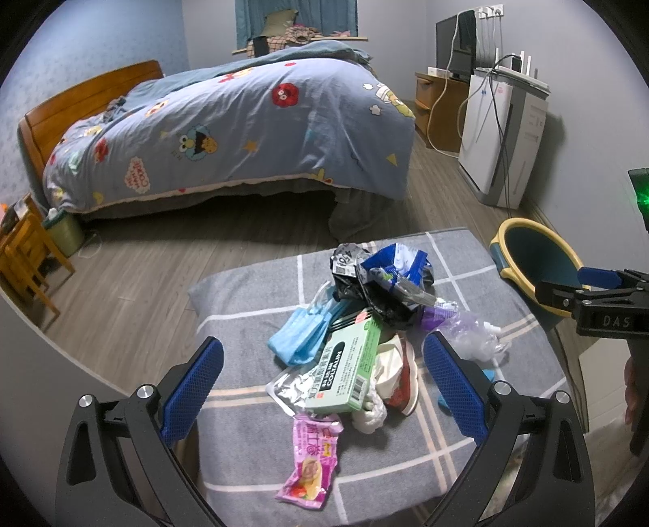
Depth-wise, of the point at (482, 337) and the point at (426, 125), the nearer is the point at (482, 337).
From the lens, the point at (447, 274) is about 388 millimetres away.
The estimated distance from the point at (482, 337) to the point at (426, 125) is 1544 millimetres.
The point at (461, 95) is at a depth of 1064 millimetres.
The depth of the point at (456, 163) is 1248 millimetres.
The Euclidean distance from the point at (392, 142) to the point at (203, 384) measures 660 millimetres.
